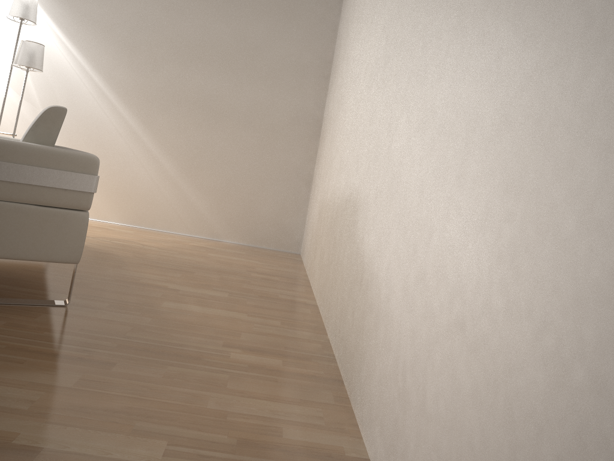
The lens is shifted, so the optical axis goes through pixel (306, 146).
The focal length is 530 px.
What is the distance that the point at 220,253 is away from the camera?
3.84 m

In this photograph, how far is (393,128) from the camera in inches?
62.4

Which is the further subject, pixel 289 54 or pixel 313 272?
pixel 289 54

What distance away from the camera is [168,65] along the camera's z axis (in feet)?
15.1

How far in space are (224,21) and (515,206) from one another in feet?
13.9

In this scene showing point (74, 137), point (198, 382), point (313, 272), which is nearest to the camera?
point (198, 382)

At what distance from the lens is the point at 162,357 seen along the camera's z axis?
1.62m

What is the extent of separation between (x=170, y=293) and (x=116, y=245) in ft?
3.96

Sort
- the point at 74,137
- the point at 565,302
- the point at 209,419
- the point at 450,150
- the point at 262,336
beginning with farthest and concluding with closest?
the point at 74,137 > the point at 262,336 > the point at 209,419 > the point at 450,150 > the point at 565,302

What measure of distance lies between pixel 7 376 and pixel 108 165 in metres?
3.35

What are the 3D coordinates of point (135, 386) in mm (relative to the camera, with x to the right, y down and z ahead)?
(-451, 632, 1382)

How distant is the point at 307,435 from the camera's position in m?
1.27

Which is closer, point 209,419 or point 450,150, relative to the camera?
point 450,150

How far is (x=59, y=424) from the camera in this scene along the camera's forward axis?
1.13 metres

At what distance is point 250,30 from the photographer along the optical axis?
4.65 metres

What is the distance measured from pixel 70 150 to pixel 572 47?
5.55 ft

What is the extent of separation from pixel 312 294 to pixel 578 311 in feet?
8.27

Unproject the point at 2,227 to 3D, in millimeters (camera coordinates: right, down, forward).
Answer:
(-1013, 268, 1744)

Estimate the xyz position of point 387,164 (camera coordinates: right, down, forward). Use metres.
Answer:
(0.24, 0.05, 1.59)

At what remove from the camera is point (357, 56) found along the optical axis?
2.85 meters

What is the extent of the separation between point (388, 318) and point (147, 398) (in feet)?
2.10

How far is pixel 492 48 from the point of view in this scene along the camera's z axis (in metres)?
0.89

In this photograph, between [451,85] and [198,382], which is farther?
[198,382]
